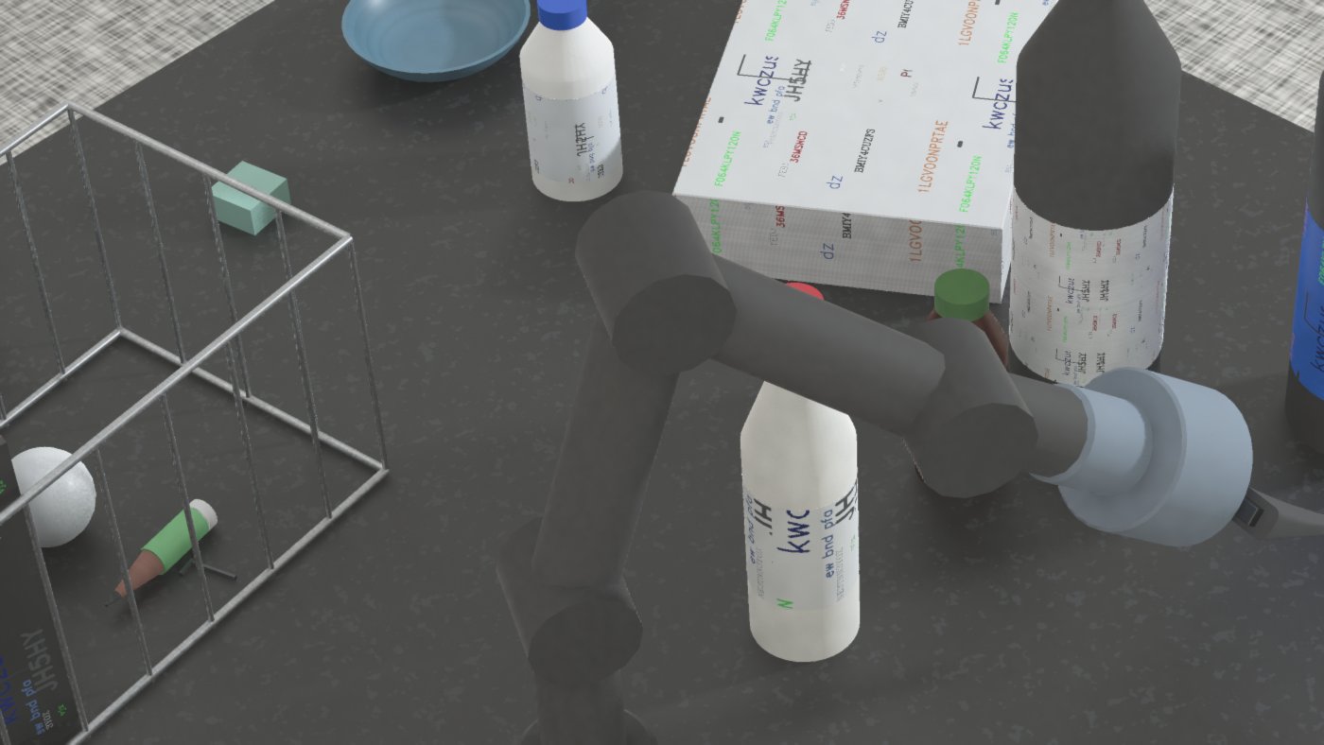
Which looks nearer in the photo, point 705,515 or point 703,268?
point 703,268

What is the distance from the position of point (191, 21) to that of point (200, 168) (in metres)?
1.889

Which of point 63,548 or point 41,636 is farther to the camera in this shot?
point 63,548

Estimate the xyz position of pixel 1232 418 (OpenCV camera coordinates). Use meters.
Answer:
(0.281, 0.023, 1.547)

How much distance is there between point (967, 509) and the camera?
1772mm

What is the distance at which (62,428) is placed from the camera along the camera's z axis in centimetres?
186.3

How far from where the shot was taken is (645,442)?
4.753 feet

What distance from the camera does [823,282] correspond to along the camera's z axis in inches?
75.61

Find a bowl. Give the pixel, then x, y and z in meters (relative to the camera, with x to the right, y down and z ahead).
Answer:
(433, 35), at (-0.155, -0.228, 2.129)

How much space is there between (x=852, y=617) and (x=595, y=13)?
23.93 inches

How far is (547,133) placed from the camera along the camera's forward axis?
1.963 m

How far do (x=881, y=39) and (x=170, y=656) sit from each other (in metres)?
0.622

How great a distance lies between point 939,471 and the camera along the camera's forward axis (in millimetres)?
1438

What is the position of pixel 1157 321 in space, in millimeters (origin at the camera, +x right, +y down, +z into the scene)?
(280, -29, 1777)

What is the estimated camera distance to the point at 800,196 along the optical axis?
6.208ft

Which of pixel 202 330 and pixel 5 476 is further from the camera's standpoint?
pixel 202 330

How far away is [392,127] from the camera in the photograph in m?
2.062

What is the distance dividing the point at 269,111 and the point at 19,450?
340 mm
